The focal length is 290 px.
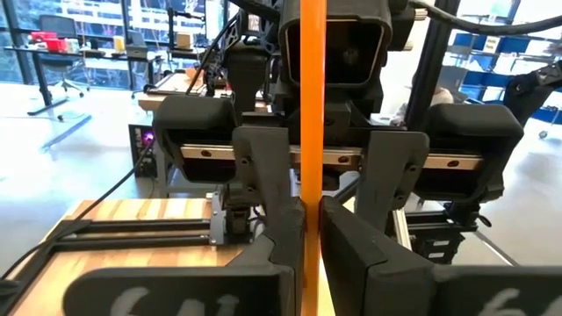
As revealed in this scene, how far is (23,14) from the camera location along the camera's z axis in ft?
11.545

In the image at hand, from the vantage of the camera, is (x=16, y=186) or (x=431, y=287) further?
(x=16, y=186)

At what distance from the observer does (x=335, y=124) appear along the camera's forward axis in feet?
0.496

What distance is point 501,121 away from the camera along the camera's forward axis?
138mm

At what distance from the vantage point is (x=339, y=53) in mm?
138

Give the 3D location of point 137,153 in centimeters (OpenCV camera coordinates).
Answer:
(-125.2, -6.7, 241.9)

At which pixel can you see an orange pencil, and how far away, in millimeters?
[309, 104], 93 millimeters

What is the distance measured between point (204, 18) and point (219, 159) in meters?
3.529

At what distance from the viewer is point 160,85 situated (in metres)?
2.046

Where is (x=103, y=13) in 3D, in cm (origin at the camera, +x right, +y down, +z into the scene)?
(-228.5, -186.4, 355.8)

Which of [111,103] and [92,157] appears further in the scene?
[111,103]

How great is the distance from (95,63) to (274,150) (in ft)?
15.924

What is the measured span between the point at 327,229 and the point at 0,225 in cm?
250.4

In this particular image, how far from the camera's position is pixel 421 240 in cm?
73.5

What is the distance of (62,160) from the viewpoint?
8.535 ft

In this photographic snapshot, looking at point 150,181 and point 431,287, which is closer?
point 431,287

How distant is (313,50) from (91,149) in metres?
3.410

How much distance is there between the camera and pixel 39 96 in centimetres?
387.7
